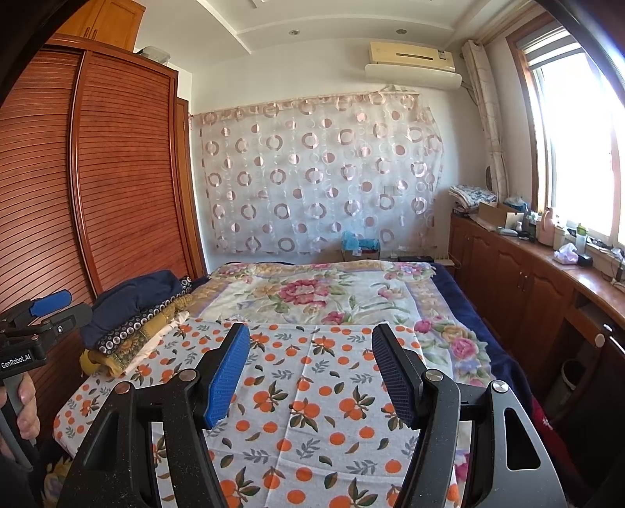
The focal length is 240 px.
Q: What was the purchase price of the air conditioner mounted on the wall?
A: The photo cannot show its price.
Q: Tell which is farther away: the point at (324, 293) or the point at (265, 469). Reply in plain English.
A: The point at (324, 293) is more distant.
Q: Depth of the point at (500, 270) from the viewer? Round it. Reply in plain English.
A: Maybe 127 cm.
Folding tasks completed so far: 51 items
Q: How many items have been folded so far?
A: A total of 51 items have been folded so far.
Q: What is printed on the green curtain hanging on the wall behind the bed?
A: The curtain is whitish, not green, with circles.
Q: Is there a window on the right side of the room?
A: Yes, there is a window on the right side of the room.
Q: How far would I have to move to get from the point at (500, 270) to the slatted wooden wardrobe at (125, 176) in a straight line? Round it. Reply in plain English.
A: Close to 220 cm.
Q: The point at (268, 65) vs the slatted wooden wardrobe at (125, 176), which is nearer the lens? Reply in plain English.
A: That's the slatted wooden wardrobe at (125, 176).
